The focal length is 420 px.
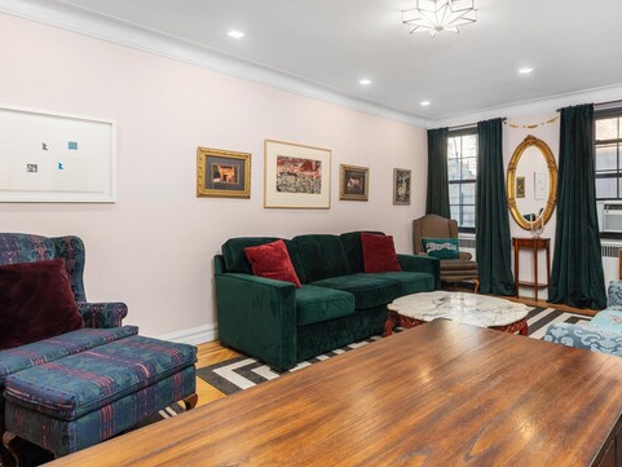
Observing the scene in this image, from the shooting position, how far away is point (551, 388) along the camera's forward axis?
3.65ft

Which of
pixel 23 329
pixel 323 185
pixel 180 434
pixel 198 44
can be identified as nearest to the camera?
pixel 180 434

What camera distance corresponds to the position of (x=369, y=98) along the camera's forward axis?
16.8 ft

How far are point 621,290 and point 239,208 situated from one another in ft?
10.7

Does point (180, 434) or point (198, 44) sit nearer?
point (180, 434)

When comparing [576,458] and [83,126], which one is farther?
[83,126]

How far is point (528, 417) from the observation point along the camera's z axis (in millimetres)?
963

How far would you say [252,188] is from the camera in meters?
4.12

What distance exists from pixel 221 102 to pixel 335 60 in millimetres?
1106

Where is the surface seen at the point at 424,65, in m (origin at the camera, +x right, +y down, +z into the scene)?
(1.09, -1.60, 3.94)

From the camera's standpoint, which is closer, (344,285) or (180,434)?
(180,434)

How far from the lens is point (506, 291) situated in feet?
17.7

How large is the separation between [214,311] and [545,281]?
13.5 feet

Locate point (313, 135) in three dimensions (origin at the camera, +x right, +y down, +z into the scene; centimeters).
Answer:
(4, -108, 462)

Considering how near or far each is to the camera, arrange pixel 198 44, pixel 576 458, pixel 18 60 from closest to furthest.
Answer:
pixel 576 458 < pixel 18 60 < pixel 198 44

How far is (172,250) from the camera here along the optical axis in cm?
359

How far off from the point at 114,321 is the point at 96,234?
0.88 meters

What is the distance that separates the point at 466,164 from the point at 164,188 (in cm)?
428

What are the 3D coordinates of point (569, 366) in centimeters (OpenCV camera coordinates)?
(82, 42, 126)

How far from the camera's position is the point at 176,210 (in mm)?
3610

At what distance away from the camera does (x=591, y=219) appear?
462 centimetres

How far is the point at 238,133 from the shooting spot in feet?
13.1

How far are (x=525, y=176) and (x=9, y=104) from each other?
17.5ft
